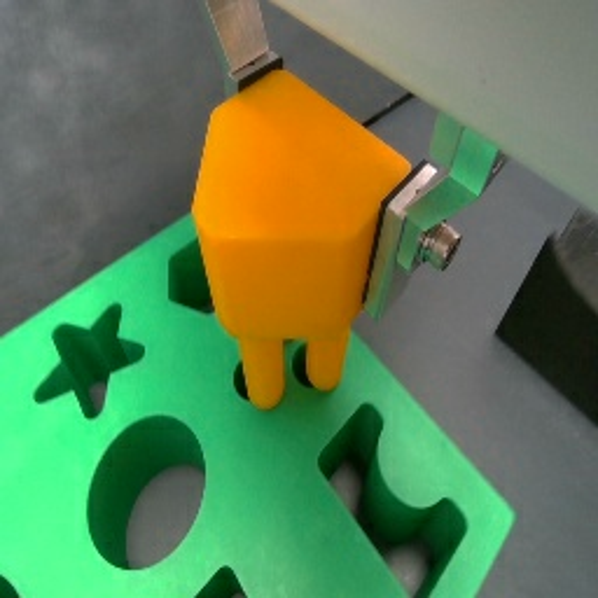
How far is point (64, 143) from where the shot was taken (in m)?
0.266

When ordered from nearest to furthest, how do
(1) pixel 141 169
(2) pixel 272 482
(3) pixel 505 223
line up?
1. (2) pixel 272 482
2. (1) pixel 141 169
3. (3) pixel 505 223

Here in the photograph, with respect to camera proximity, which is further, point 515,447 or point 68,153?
point 68,153

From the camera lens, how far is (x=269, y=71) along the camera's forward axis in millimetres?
134

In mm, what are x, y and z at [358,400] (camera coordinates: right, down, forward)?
(35, 39, 190)

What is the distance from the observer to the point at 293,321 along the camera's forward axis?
120 mm

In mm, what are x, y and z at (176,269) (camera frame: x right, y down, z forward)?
(-78, -16, 247)

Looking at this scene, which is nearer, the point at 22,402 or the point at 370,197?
the point at 370,197

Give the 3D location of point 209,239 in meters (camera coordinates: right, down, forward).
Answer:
(-0.023, -0.013, 0.101)

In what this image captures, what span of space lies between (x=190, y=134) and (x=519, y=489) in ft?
1.012

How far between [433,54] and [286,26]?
0.331 m

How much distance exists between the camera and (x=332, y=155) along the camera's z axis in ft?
0.368

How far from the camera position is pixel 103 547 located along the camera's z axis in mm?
167

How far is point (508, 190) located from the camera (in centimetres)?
35.7

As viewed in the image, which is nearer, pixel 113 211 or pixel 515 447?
pixel 515 447

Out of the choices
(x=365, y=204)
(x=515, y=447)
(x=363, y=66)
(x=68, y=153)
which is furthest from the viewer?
(x=363, y=66)

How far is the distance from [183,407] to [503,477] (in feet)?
0.630

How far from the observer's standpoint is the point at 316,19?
0.254ft

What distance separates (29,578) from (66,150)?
21.4 cm

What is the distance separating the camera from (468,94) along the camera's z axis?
6.1cm

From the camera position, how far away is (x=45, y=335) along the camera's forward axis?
0.208 metres

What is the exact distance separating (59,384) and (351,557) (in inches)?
6.67

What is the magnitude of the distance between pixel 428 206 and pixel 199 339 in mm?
147
